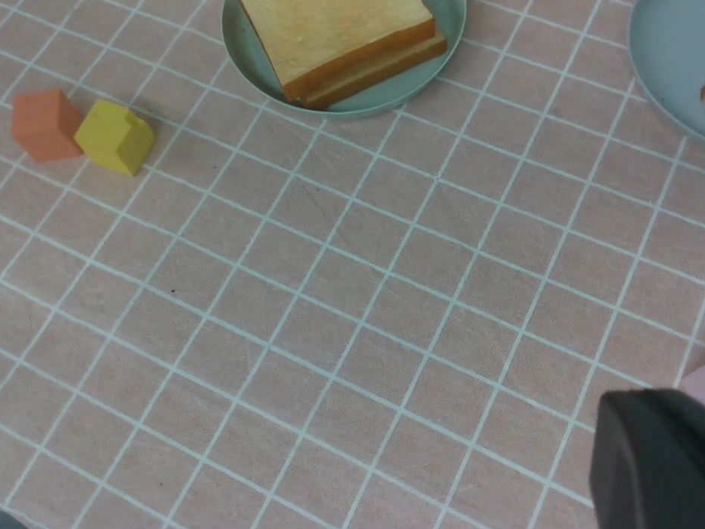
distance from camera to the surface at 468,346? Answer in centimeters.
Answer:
Roughly 43.8 centimeters.
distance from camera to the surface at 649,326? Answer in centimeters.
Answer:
Roughly 43.1 centimeters.
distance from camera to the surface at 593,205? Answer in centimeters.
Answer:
Roughly 46.8 centimeters.
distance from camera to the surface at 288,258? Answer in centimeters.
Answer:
Roughly 47.5 centimeters.
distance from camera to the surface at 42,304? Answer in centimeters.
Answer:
Roughly 47.9 centimeters.
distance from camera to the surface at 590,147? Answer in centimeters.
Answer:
Roughly 48.6 centimeters.
